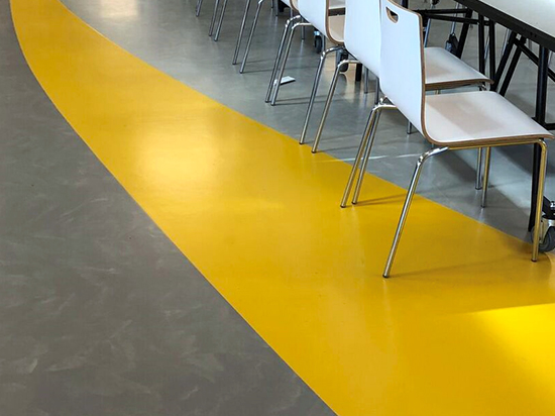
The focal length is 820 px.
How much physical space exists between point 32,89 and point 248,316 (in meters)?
2.29

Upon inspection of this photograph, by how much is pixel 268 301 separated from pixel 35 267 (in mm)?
828

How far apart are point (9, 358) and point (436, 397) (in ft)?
4.07

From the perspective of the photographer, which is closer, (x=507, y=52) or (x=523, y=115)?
(x=523, y=115)

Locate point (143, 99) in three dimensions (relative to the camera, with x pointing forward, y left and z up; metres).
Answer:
(4.29, 0.71, 0.57)

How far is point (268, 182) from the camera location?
3.55 meters

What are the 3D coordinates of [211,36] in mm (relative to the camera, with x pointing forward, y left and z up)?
(5320, 432, 1122)

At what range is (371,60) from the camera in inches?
127

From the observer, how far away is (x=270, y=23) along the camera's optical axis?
18.7ft

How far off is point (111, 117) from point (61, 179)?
2.28 feet

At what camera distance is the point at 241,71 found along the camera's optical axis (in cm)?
476

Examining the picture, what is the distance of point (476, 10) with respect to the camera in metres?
3.18

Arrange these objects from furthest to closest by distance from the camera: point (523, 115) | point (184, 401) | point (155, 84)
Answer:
point (155, 84), point (523, 115), point (184, 401)

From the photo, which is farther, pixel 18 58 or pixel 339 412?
pixel 18 58

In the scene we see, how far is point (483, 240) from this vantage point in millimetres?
3232

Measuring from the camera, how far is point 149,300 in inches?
108

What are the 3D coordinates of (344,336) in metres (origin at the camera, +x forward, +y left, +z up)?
(2.64, -0.20, -0.40)

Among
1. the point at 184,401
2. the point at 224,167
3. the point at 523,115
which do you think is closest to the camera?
the point at 184,401

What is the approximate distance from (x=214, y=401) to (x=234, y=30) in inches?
141

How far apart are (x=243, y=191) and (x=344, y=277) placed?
712mm

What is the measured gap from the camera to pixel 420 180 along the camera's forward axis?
367cm

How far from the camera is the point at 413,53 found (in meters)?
2.70

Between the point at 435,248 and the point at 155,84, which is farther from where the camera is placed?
the point at 155,84
